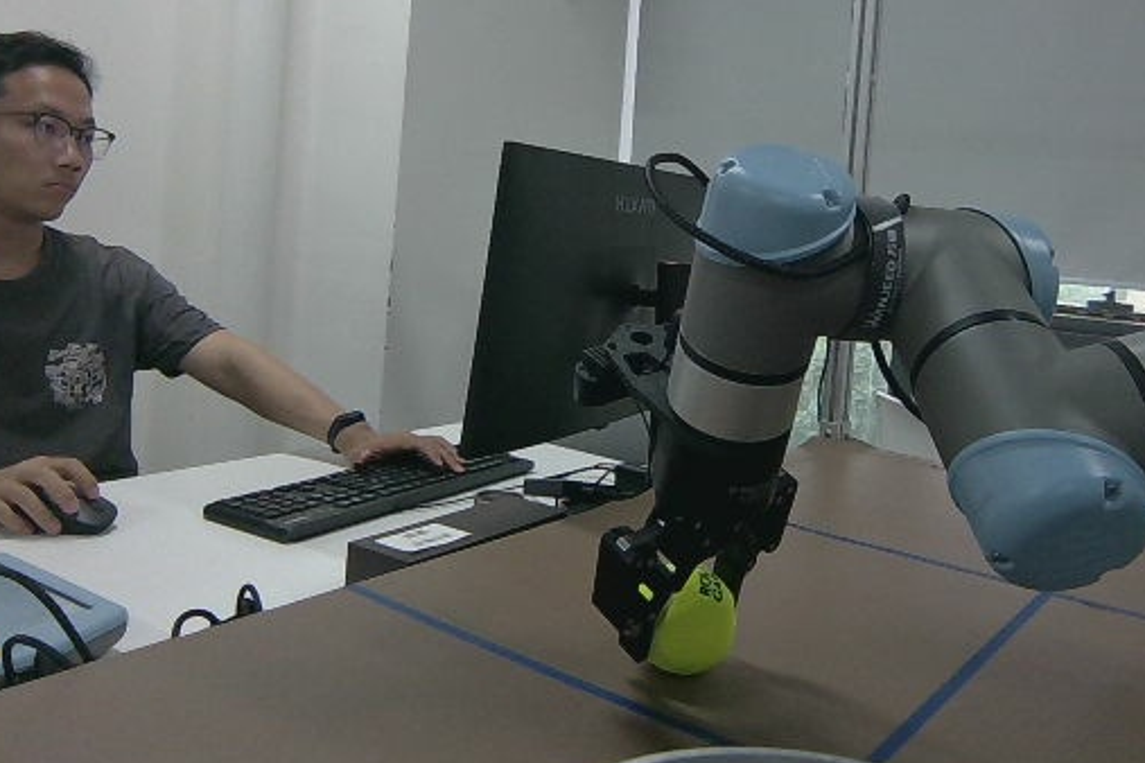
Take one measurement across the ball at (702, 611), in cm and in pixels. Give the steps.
True span ≈ 6.4 cm
Edge pixels: (682, 674), (715, 574)
Apparent span = sqrt((715 - 682)^2 + (674 - 574)^2) = 105 px
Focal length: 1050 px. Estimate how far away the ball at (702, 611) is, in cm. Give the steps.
Distance from the camera = focal length * true span / apparent span = 1050 * 6.4 / 105 = 64.0 cm
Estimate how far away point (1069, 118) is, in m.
2.505
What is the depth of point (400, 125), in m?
2.338
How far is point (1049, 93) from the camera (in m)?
2.528
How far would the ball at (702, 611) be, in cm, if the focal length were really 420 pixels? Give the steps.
Distance from the camera = focal length * true span / apparent span = 420 * 6.4 / 105 = 25.6 cm
